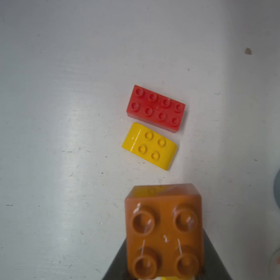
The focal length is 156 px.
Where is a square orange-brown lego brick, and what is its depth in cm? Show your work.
Location: (163, 230)
Endpoints: (126, 234), (202, 230)
Apparent span = sqrt((202 - 126)**2 + (234 - 230)**2) = 76 px
True span ~ 3.3 cm
Distance from the camera = focal length * true span / apparent span = 156 * 3.3 / 76 = 6.8 cm
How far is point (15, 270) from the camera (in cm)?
17.0
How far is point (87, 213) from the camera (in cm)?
18.4
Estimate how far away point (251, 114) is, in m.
0.220
